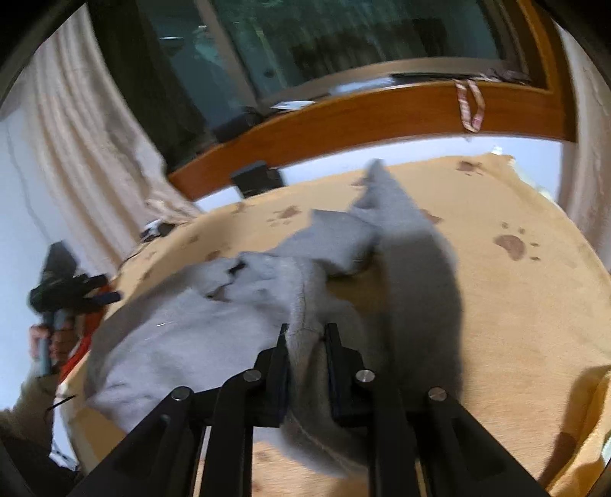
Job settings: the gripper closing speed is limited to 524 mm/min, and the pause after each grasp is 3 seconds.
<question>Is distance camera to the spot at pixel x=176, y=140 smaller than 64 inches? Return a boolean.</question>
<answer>True</answer>
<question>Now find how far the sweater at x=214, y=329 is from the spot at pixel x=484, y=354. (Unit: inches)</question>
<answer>A string stretched from the spot at pixel x=484, y=354 to the sweater at x=214, y=329 would measure 8.0 inches.</answer>
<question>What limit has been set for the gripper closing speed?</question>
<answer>The gripper closing speed is limited to 524 mm/min.</answer>
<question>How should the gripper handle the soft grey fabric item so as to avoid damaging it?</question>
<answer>It should pinch a raised fold gently and lift slowly so that the fabric does not snag or stretch.</answer>
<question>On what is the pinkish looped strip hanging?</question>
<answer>On the wooden ledge below the window</answer>
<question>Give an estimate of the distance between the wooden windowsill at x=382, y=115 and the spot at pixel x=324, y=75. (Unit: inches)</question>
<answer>The actual distance between the wooden windowsill at x=382, y=115 and the spot at pixel x=324, y=75 is close to 8.1 inches.</answer>
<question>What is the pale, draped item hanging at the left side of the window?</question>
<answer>It is a light-coloured curtain.</answer>
